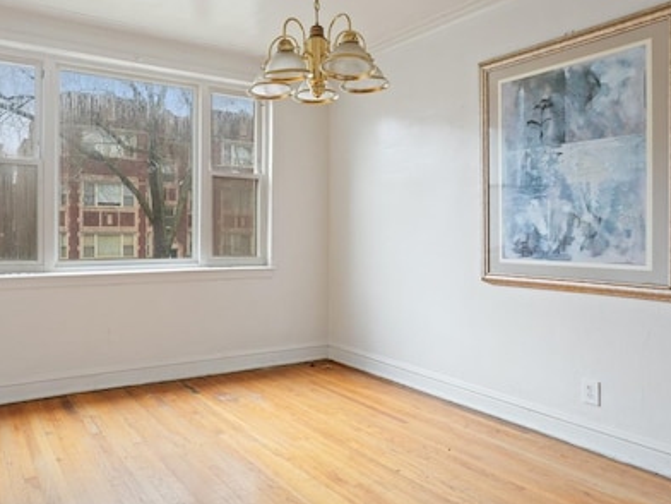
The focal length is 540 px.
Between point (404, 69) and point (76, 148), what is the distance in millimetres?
2462

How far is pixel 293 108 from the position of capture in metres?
4.55

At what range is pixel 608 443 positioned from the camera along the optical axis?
9.75 feet

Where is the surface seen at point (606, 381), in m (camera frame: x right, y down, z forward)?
(1.37, 0.65, 2.98)

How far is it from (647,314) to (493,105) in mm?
1447

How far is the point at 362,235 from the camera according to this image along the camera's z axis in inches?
175

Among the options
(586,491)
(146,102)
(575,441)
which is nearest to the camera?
(586,491)

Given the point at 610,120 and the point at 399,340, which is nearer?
the point at 610,120

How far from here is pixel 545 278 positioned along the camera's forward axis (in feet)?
10.6

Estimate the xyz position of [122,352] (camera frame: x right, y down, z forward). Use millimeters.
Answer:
(-1534, 718, 3764)

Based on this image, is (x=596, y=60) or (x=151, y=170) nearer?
(x=596, y=60)

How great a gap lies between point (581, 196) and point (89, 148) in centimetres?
317

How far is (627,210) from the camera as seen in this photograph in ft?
9.33

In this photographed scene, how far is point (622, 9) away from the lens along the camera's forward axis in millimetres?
2841

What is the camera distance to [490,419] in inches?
136

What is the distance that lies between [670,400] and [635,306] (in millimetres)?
446

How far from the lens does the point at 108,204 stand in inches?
150

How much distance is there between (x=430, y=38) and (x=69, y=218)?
2845mm

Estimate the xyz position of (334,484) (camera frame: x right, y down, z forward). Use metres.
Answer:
(-0.01, 1.04, 2.49)

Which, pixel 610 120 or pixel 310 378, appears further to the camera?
pixel 310 378

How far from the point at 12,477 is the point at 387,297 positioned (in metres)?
2.72

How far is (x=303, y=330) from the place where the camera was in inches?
186

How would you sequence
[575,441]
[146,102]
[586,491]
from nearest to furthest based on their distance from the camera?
[586,491], [575,441], [146,102]
